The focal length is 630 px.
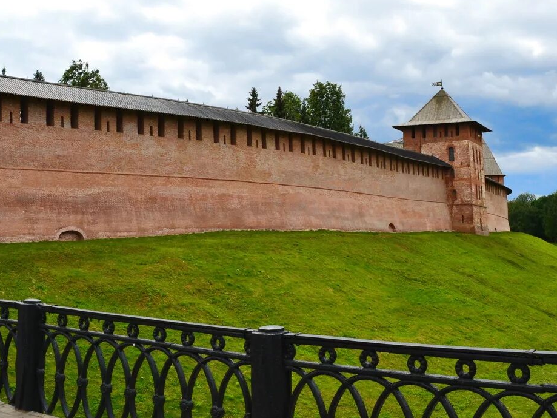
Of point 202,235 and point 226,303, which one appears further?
point 202,235

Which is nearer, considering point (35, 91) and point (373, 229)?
point (35, 91)

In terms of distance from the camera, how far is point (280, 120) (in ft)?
98.7

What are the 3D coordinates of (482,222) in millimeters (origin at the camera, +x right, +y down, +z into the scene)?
(13150, 851, 40414)

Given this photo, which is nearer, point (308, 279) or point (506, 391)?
point (506, 391)

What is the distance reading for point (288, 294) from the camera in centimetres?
1683

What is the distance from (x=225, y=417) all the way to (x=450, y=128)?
1379 inches

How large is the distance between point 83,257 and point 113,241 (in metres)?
2.82

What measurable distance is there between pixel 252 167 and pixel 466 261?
1069 cm

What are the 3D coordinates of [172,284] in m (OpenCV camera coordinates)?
(-2.61, 1.85, 15.70)

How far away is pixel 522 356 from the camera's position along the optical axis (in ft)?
9.68

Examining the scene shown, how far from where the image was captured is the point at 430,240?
101 ft

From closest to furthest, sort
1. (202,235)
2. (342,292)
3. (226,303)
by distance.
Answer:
(226,303)
(342,292)
(202,235)

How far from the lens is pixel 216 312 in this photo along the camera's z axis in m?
14.4

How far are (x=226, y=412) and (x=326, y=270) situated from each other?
11.1 m

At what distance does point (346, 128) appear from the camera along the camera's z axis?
53531mm

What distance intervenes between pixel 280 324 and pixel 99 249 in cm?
611

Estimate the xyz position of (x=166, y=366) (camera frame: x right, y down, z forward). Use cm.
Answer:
(-79, 111, 454)

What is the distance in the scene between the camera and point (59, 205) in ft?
65.6

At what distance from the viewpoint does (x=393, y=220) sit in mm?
33833

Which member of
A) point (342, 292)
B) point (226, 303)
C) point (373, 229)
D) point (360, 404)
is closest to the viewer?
point (360, 404)

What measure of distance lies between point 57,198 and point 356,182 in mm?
15849

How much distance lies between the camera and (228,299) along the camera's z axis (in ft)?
51.0
